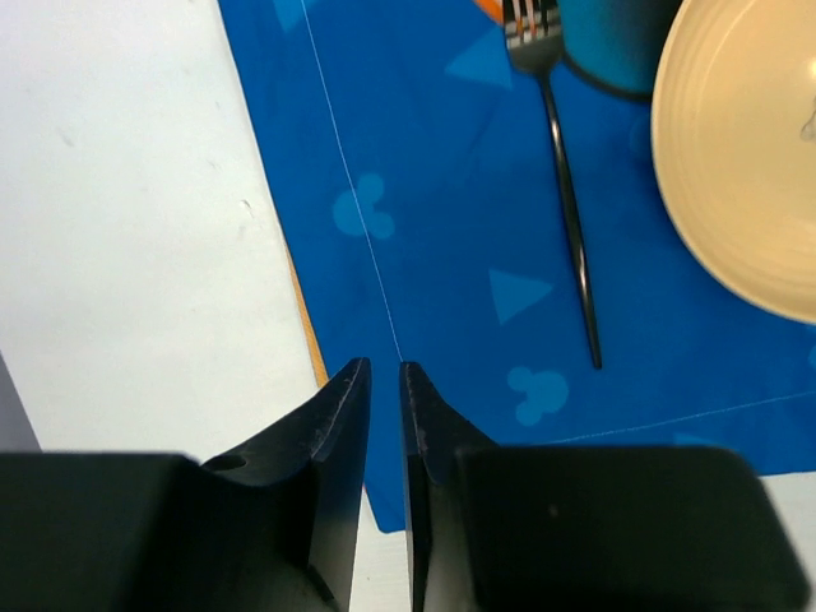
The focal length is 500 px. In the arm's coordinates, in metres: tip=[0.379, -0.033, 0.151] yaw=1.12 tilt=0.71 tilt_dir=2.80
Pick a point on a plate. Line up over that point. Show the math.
Plate: at (741, 153)
Going straight down, the gripper lands at: (416, 304)
Error right in the image ≈ 0.156 m
Error up in the image ≈ 0.078 m
Image right, in the arm's axes = (cos(yaw), sin(yaw)) = (cos(1.12), sin(1.12)) = (0.436, 0.900)
Image up, in the arm's axes = (-sin(yaw), cos(yaw)) = (-0.900, 0.436)
Move = error right * image right + error up * image up = 0.156 * (0.436, 0.900) + 0.078 * (-0.900, 0.436) = (-0.002, 0.174) m
Target = tip + move = (0.379, -0.033) + (-0.002, 0.174) = (0.377, 0.141) m
Distance to move = sqrt((-0.002)^2 + 0.174^2) = 0.174 m
Lined up before the move (within 0.02 m)? 0.174 >= 0.02, so no
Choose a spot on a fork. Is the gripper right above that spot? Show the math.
Fork: at (569, 230)
Going straight down, the gripper lands at: (416, 304)
Error right in the image ≈ 0.079 m
Error up in the image ≈ 0.041 m
Image right, in the arm's axes = (cos(yaw), sin(yaw)) = (cos(1.12), sin(1.12)) = (0.436, 0.900)
Image up, in the arm's axes = (-sin(yaw), cos(yaw)) = (-0.900, 0.436)
Move = error right * image right + error up * image up = 0.079 * (0.436, 0.900) + 0.041 * (-0.900, 0.436) = (-0.002, 0.089) m
Target = tip + move = (0.379, -0.033) + (-0.002, 0.089) = (0.377, 0.056) m
Distance to move = sqrt((-0.002)^2 + 0.089^2) = 0.089 m
Lined up (within 0.02 m)? 0.089 >= 0.02, so no
